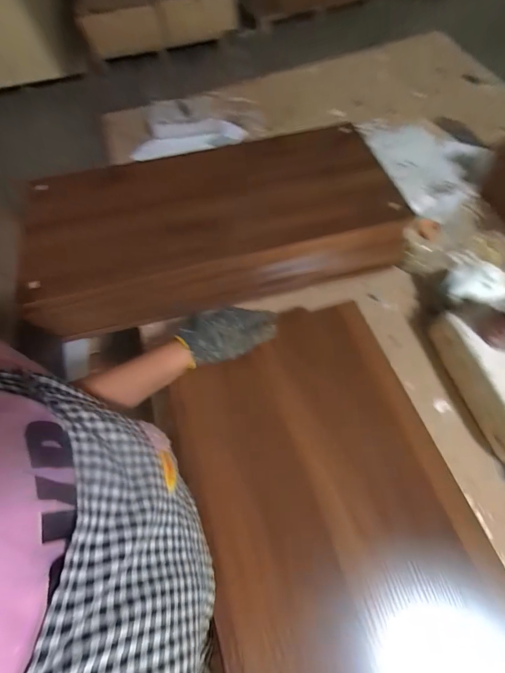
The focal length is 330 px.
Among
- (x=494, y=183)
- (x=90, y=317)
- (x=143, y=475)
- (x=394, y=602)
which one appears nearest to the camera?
(x=143, y=475)

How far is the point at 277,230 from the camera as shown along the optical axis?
24.11 inches

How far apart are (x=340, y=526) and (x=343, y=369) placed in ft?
0.756

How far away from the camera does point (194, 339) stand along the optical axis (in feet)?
1.529

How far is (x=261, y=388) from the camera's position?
1.765 feet

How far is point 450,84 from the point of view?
3.486ft

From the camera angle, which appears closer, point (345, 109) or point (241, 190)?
point (241, 190)

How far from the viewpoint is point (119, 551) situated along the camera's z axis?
0.743 feet

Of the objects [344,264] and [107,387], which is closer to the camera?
[107,387]

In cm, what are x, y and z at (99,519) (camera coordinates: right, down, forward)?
(-10.3, 12.4, 22.9)

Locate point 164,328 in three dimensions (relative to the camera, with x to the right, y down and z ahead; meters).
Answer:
(-0.192, -0.017, 0.735)

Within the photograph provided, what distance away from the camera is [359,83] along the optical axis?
3.615 feet

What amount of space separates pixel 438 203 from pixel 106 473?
31.01 inches

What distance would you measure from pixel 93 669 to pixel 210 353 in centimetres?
32.1

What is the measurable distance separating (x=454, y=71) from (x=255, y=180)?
2.953ft

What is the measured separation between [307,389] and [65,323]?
46.9 cm

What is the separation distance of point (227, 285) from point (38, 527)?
0.493 m

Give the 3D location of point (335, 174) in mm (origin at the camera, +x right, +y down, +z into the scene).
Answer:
(166, -325, 663)

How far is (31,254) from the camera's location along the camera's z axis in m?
0.646

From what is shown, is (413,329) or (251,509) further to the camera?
(413,329)

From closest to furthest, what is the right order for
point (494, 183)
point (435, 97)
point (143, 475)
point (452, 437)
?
point (143, 475) → point (452, 437) → point (494, 183) → point (435, 97)

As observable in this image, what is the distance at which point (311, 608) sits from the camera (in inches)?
17.05

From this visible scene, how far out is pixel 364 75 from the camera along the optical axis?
107.3 cm
